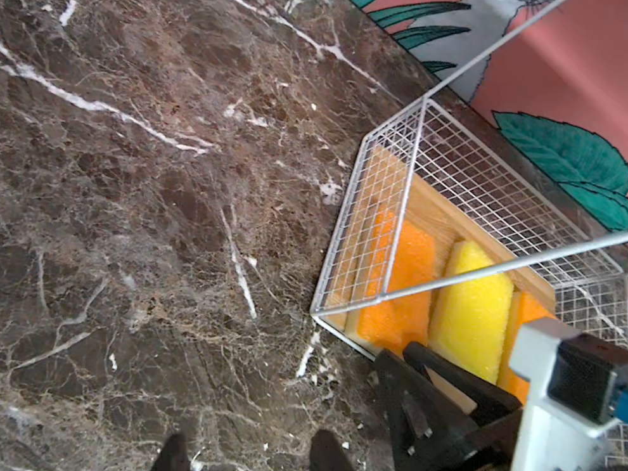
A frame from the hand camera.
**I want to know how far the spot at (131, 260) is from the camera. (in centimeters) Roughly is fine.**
29 cm.

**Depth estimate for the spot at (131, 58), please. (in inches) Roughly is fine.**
13 in.

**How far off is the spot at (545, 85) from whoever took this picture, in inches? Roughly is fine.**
24 in.

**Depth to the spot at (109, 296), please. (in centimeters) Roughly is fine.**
27 cm.

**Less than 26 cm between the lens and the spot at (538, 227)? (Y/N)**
N.

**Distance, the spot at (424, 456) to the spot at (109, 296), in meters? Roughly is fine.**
0.22 m.

